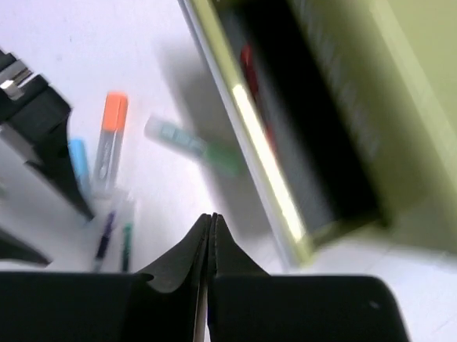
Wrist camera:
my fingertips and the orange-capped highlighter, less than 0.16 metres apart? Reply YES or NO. NO.
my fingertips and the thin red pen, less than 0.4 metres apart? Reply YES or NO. YES.
